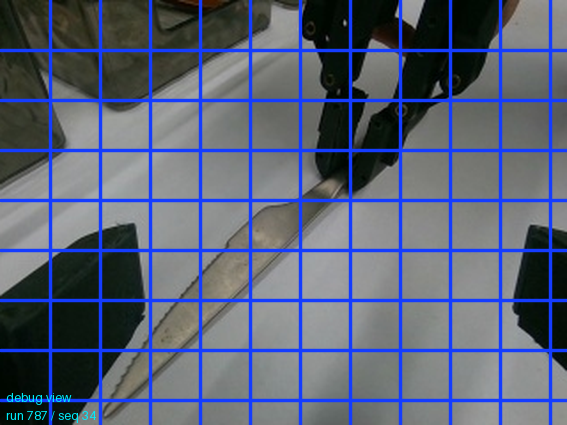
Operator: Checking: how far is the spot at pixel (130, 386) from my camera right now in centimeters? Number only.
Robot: 12.5
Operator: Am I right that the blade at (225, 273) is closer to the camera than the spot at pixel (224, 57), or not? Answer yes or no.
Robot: yes
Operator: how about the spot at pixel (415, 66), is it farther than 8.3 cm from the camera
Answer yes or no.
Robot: yes
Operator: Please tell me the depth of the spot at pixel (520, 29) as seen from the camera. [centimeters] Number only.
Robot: 34.3
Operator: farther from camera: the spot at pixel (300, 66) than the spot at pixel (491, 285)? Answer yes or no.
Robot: yes
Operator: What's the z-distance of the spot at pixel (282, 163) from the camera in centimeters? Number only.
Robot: 19.9
